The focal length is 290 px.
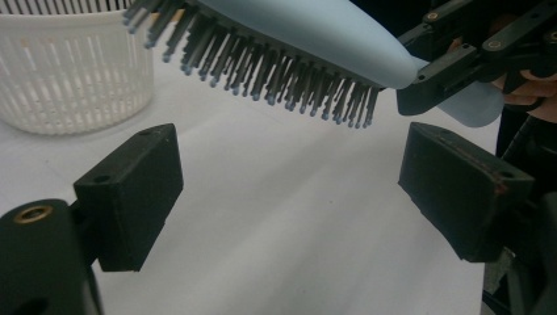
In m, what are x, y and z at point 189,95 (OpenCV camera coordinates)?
(-0.097, -0.069, 0.312)

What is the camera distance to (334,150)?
0.287 metres

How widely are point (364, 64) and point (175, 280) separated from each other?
15.1cm

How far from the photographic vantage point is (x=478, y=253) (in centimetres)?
7.3

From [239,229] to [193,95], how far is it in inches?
7.02

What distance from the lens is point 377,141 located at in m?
0.314

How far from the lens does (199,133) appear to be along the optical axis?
26.7 centimetres

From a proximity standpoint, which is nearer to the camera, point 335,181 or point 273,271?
point 273,271

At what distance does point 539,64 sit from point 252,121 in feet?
0.730

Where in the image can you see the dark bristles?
(263, 64)

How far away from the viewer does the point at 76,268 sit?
0.051 meters

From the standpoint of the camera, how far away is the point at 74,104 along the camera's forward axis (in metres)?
0.217

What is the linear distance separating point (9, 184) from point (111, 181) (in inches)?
7.39

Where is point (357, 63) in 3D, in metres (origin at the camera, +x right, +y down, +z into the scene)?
(0.028, -0.033, 0.101)

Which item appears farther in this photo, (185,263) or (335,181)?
(335,181)

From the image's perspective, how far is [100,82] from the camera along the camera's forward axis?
0.723 ft

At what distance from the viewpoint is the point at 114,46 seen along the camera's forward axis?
210mm
